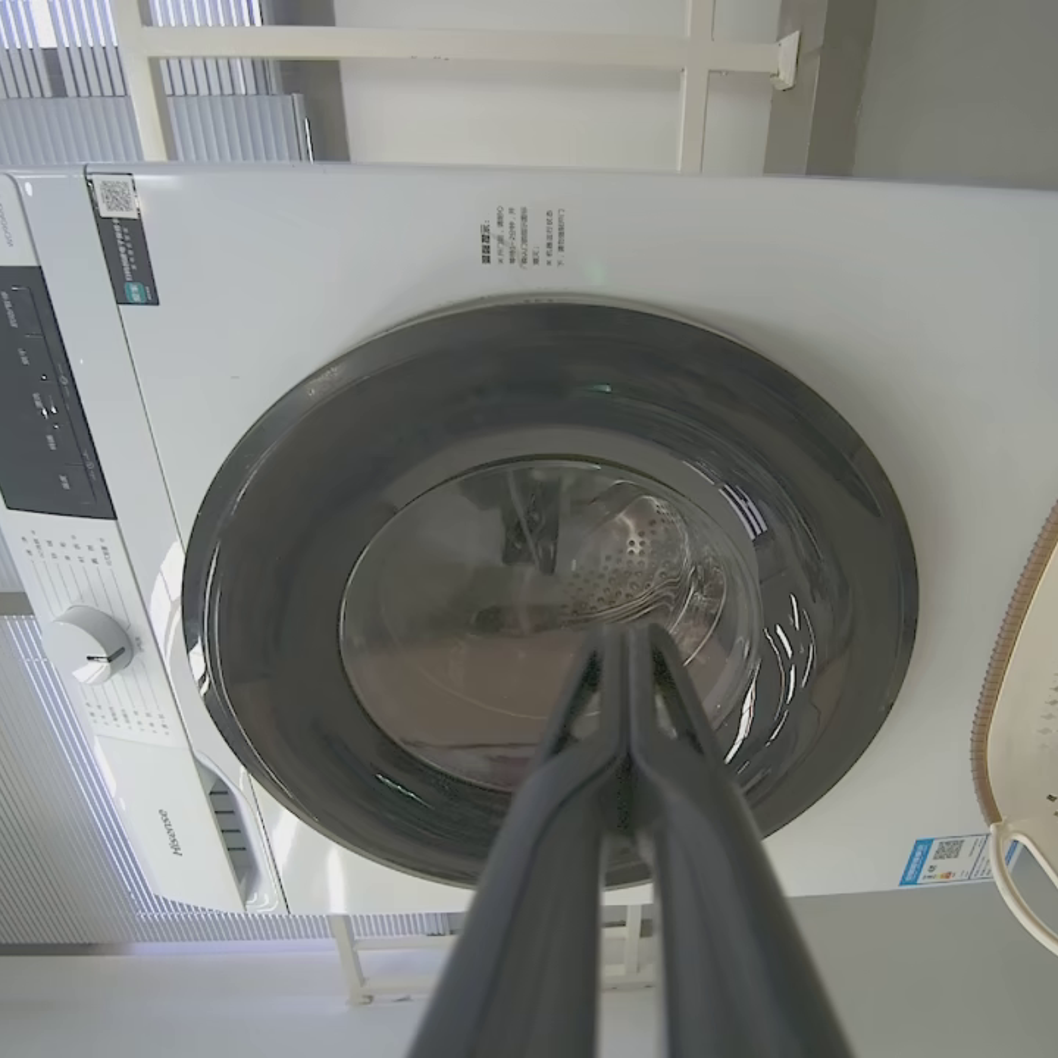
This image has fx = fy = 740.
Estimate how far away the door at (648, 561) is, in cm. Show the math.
Real size ~ 41.6 cm
Opposite edges: (202, 644), (901, 515)
Size in the image = sqrt((901 - 202)**2 + (644 - 515)**2) = 711 px
Distance = focal length * real size / size in the image = 740 * 41.6 / 711 = 43.3 cm
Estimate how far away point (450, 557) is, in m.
0.488
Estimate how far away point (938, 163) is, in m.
0.829
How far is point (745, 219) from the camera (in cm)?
37.4
